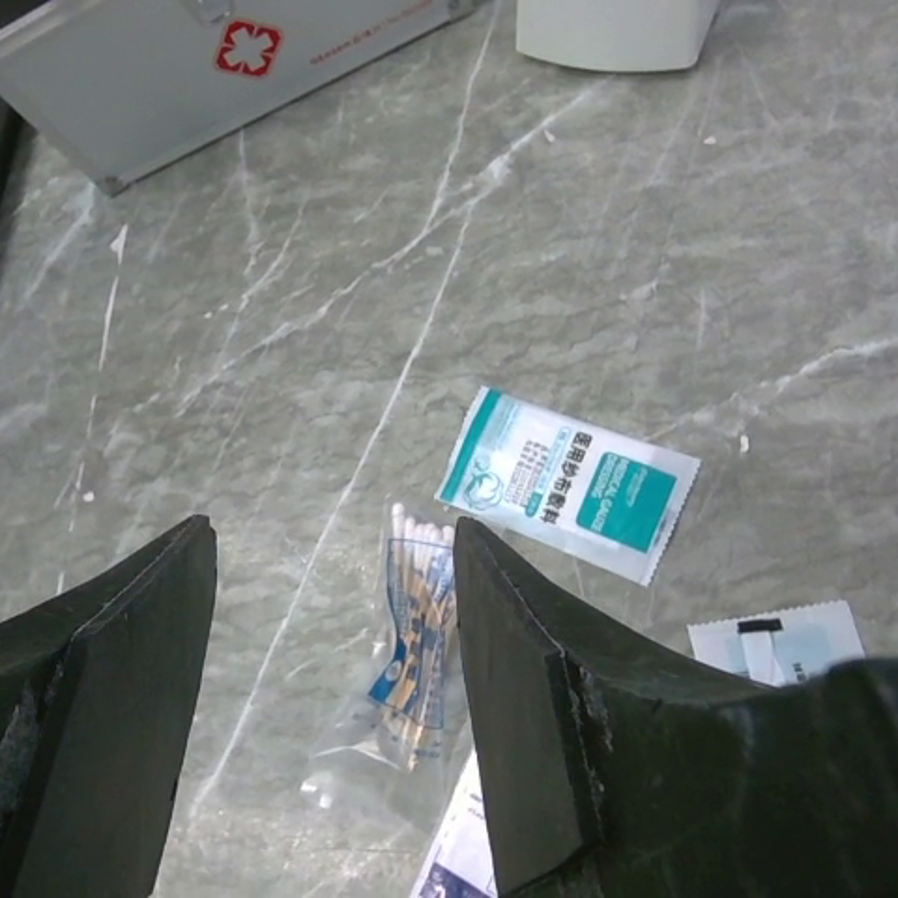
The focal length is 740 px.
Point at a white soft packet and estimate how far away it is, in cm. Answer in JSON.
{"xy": [599, 494], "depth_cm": 31.8}
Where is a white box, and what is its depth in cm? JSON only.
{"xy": [130, 83], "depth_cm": 39.9}
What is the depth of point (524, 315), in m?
0.356
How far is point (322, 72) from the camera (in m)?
0.427
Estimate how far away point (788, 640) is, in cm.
28.1
